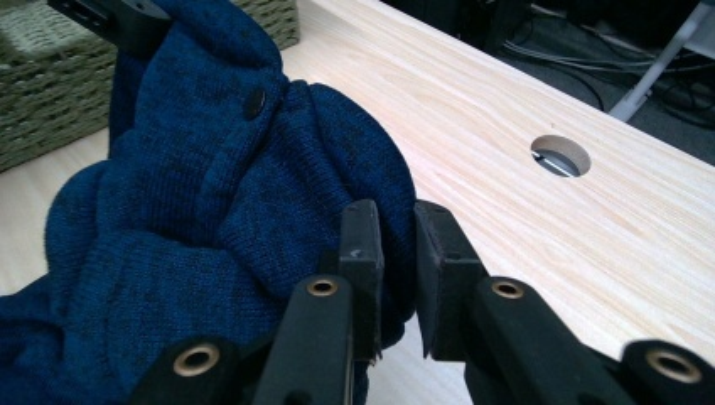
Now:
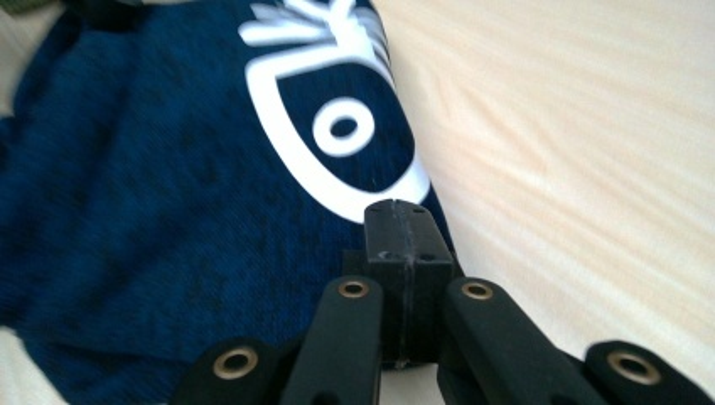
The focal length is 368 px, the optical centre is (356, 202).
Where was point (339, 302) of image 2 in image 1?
on the gripper
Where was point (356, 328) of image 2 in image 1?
on the gripper
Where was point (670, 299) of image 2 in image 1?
out of view
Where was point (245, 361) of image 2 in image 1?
on the gripper
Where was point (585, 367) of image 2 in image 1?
on the gripper
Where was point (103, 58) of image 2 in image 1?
moved
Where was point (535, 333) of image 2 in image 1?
on the gripper
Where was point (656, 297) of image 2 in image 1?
out of view
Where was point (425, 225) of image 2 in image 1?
on the gripper
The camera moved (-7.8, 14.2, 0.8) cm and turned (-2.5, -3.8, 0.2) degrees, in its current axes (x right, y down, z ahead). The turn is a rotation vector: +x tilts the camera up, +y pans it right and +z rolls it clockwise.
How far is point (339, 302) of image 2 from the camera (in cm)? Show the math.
Match in image 1: it moves with the camera, so can't triangulate
Estimated depth ~ 6.4 cm
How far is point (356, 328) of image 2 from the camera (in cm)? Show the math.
Match in image 1: it moves with the camera, so can't triangulate
Estimated depth ~ 5.8 cm
